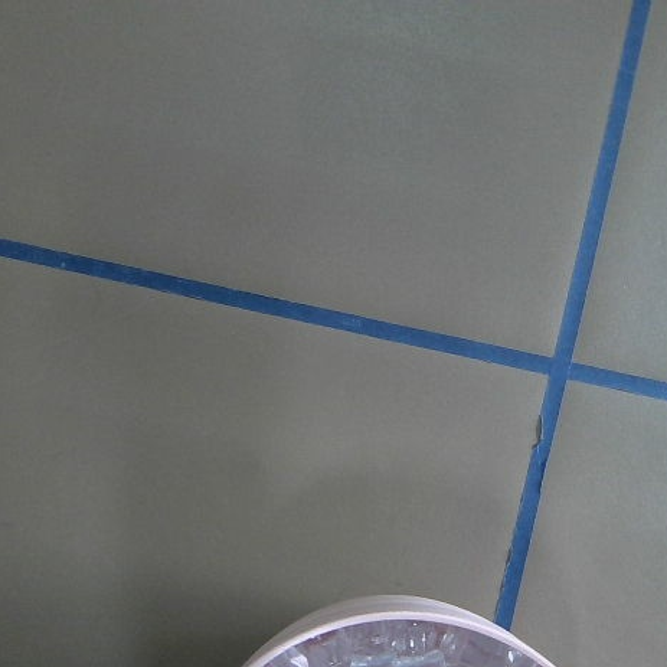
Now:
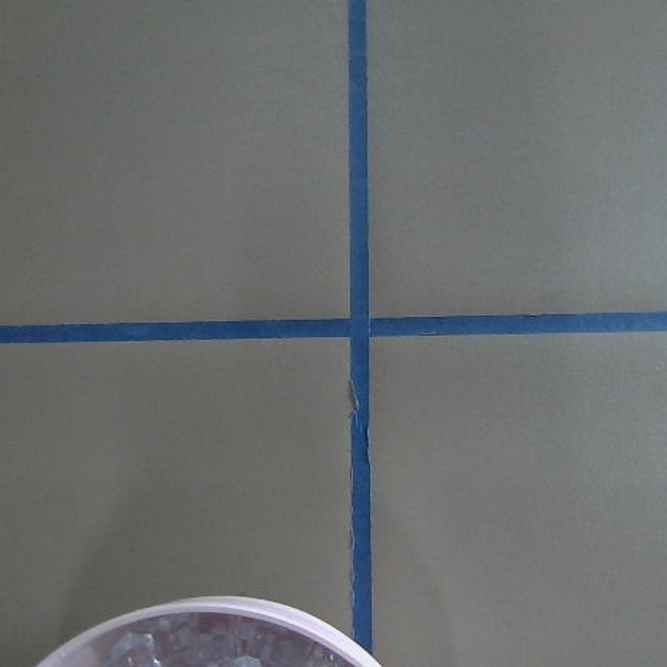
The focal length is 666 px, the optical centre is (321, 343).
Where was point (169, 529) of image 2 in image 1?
[343, 512]
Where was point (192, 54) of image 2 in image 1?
[459, 61]
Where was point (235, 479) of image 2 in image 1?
[414, 480]
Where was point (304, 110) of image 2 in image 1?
[556, 148]
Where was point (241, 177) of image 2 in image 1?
[480, 198]
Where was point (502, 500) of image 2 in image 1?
[648, 550]
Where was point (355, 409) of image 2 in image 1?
[538, 442]
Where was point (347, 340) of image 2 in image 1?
[546, 377]
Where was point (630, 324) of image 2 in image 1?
out of view
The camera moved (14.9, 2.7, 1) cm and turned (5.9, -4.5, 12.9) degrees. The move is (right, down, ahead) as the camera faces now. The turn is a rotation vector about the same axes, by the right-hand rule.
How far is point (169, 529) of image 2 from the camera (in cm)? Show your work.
Same point in image 1: (343, 512)
Lens distortion: small
With the camera's turn undone = (343, 512) rotated by (-5.9, 4.5, -12.9) degrees = (443, 573)
Disparity in x = 443 - 169 = 274 px
Pixels from centre = 443 - 321 = 122 px
Depth = (focal length · move right - pixels from centre · move ahead) / disparity = (666 · 14.9 - 122 · 1) / 274 = (9923.4 - 122) / 274 = 9801.4 / 274 = 35.8 cm
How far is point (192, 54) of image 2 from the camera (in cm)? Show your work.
Same point in image 1: (459, 61)
Lens distortion: small
With the camera's turn undone = (459, 61) rotated by (-5.9, 4.5, -12.9) degrees = (450, 106)
Disparity in x = 450 - 192 = 258 px
Pixels from centre = 450 - 321 = 129 px
Depth = (focal length · move right - pixels from centre · move ahead) / disparity = (666 · 14.9 - 129 · 1) / 258 = (9923.4 - 129) / 258 = 9794.4 / 258 = 38.0 cm
